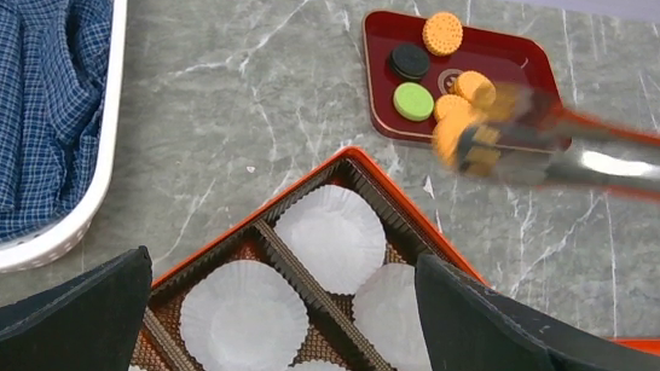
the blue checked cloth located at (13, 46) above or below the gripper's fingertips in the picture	above
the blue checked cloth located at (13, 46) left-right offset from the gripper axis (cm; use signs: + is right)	-22.9
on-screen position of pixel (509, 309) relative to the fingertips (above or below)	below
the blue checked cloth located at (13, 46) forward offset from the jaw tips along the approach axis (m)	0.256
